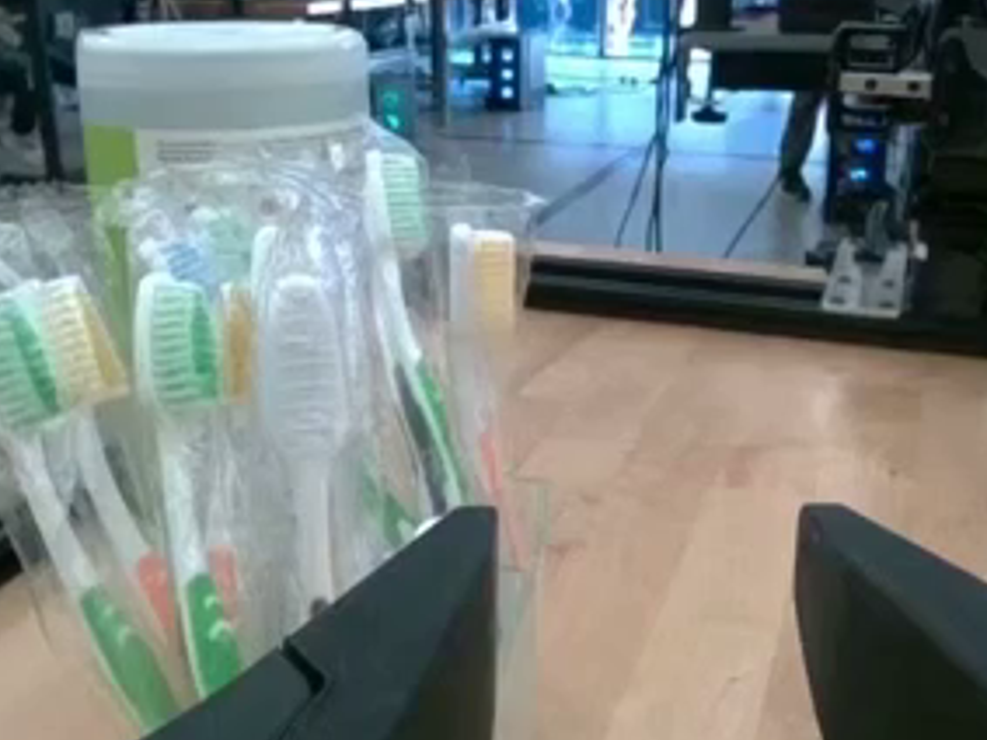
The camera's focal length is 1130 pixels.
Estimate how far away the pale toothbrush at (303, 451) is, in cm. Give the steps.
True size: about 6.6 cm
Edge pixels: (303, 274), (303, 588)
Size in pixels = 588 - 274 = 314 px
Distance from the camera = focal length * true size / size in pixels = 1130 * 6.6 / 314 = 23.8 cm
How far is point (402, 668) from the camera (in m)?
0.072
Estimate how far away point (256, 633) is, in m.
0.235
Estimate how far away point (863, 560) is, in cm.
9.1
